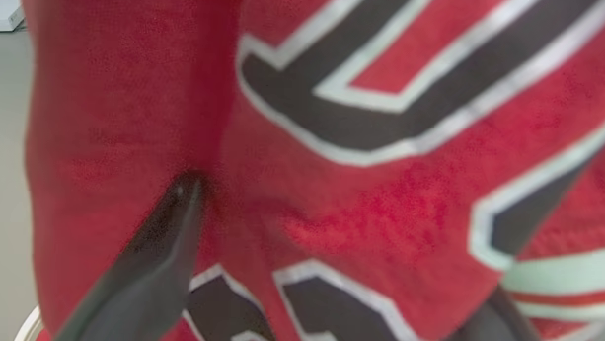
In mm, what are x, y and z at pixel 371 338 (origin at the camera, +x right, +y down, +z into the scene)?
(11, 27, 78)

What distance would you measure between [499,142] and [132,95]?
60 millimetres

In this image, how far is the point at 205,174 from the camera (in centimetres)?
9.5

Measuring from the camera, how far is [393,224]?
0.070 m

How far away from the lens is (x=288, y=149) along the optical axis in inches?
2.84

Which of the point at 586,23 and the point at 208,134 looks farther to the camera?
the point at 208,134

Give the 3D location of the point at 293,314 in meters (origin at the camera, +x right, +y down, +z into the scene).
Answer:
(-0.002, 0.025, 0.084)

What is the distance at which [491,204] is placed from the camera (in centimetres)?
6.6

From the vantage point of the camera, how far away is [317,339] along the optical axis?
0.083 metres

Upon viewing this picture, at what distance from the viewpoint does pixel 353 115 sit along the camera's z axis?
0.066m

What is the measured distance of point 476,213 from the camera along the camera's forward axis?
67mm

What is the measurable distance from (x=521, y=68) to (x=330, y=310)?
46mm

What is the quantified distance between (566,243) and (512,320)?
0.067 feet

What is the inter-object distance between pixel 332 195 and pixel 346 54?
0.068ft

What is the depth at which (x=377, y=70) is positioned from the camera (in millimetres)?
64

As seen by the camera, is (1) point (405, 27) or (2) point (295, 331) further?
(2) point (295, 331)

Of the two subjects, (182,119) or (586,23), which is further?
(182,119)

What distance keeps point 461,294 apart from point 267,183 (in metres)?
0.034

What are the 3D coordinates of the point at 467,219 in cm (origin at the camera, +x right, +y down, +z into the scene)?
(2.3, 0.7, 6.7)

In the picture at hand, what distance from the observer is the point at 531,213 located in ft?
0.221

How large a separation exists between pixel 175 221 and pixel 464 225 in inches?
1.96
